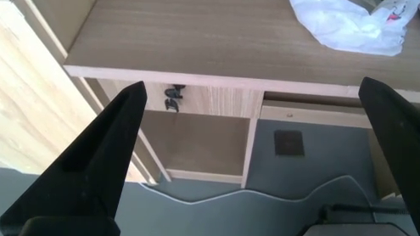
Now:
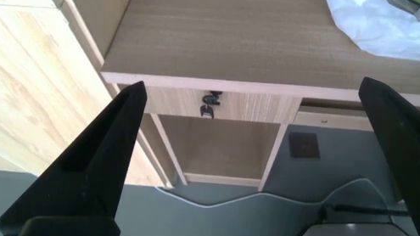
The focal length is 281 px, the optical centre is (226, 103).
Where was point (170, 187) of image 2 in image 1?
[154, 183]
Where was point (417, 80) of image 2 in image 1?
[374, 73]
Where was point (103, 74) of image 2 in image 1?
[66, 67]
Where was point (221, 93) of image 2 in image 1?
[183, 87]
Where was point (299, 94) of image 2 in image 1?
[261, 88]
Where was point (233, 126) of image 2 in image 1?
[217, 123]
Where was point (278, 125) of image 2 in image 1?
[248, 120]
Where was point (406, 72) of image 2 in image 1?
[363, 66]
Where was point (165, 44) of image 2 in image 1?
[129, 38]
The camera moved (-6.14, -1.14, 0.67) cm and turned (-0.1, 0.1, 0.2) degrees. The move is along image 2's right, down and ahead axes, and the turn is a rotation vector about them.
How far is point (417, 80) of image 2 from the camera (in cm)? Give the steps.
Match in image 1: (374, 73)
Lens distortion: small
Without the rotation = (374, 73) rotated by (0.1, -0.1, -0.2) degrees = (373, 72)
Shift in x = 373 - 417 = -44 px
Pixels from centre = 373 - 226 = 147 px
Depth = (focal length · move right - pixels from centre · move ahead) / shift = (281 · (-6.14) - 147 · 0.67) / (-44) = (-1725.34 - 98.49) / (-44) = -1823.83 / (-44) = 41.5 cm
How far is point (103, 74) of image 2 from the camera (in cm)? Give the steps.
Match in image 1: (66, 67)
Lens distortion: small
Without the rotation = (66, 67) rotated by (0.1, -0.1, -0.2) degrees = (65, 67)
Shift in x = 65 - 103 = -38 px
Pixels from centre = 65 - 226 = -161 px
Depth = (focal length · move right - pixels from centre · move ahead) / shift = (281 · (-6.14) - (-161) · 0.67) / (-38) = (-1725.34 - (-107.87)) / (-38) = -1617.47 / (-38) = 42.6 cm
